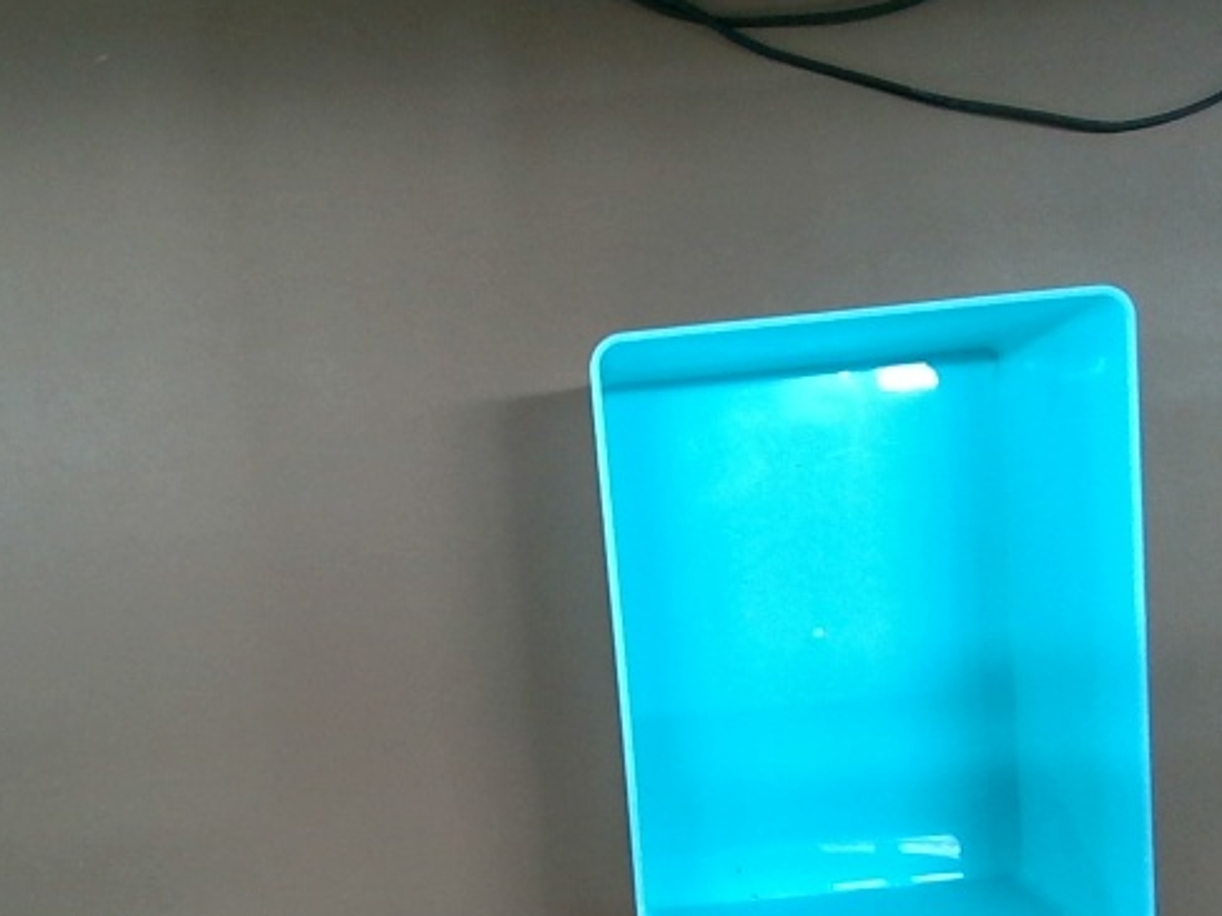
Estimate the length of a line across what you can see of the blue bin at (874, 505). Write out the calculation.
Actual span ~ 24.2 cm
Edges: (622, 675), (1142, 630)
Span in the image = sqrt((1142 - 622)**2 + (675 - 630)**2) = 522 px
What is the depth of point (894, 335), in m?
0.447
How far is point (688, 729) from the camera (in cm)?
53.8
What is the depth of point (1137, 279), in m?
0.519
